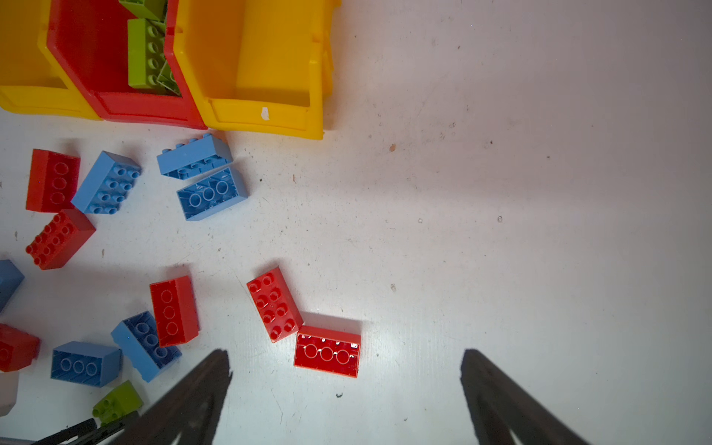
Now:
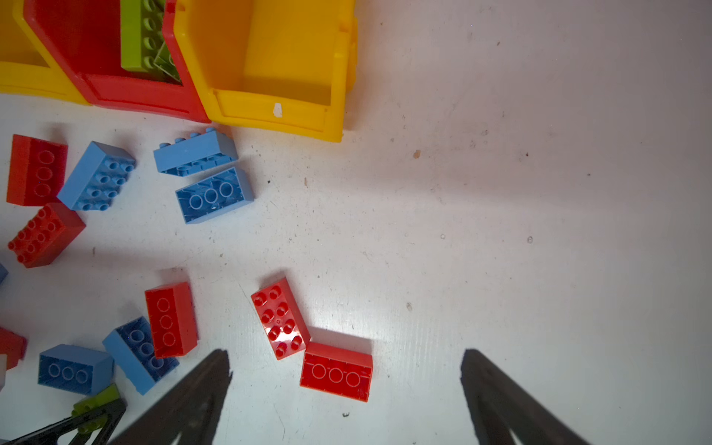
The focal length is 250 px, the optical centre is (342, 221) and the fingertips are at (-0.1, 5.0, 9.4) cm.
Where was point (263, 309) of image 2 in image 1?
[258, 295]
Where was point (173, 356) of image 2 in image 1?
[176, 345]
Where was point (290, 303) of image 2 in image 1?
[283, 289]
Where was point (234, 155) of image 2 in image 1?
[229, 158]
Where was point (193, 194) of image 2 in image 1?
[192, 194]
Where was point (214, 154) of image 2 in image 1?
[211, 156]
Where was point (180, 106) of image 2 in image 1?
[180, 115]
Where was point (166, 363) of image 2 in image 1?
[170, 353]
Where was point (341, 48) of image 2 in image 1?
[315, 56]
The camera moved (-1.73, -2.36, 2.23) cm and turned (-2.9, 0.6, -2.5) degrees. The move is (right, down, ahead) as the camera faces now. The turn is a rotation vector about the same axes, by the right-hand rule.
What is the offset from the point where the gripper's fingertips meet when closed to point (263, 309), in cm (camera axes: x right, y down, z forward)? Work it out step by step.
Same point in image 1: (258, 295)
Lens distortion: small
With the camera's turn undone = (258, 295) rotated by (2.9, -0.6, 2.5) degrees = (253, 278)
Shift in y = 278 − 309 = -31 px
Pixels from centre = 278 − 221 = 57 px
Depth = (focal length × move down − pixels from centre × move ahead) / shift = (250 × (-2.36) − 57 × 2.23) / (-31) = (-590 − 127.11) / (-31) = -717.11 / (-31) = 23.1 cm
Right of the camera ≈ -7.3 cm
Down from the camera ≈ 7.7 cm
Offset = (right, down, depth) − fingertips = (-7.3, 7.7, 23.1) − (-0.1, 5.0, 9.4) = (-7.2, 2.7, 13.7) cm
Between the fingers? no
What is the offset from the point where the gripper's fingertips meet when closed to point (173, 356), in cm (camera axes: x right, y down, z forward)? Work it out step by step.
Same point in image 1: (176, 345)
Lens distortion: small
With the camera's turn undone = (176, 345) rotated by (2.9, -0.6, 2.5) degrees = (171, 323)
Shift in y = 323 − 356 = -33 px
Pixels from centre = 323 − 221 = 102 px
Depth = (focal length × move down − pixels from centre × move ahead) / shift = (250 × (-2.36) − 102 × 2.23) / (-33) = (-590 − 227.46) / (-33) = -817.46 / (-33) = 24.8 cm
Right of the camera ≈ -16.8 cm
Down from the camera ≈ 12.6 cm
Offset = (right, down, depth) − fingertips = (-16.8, 12.6, 24.8) − (-0.1, 5.0, 9.4) = (-16.7, 7.6, 15.4) cm
Between the fingers? no
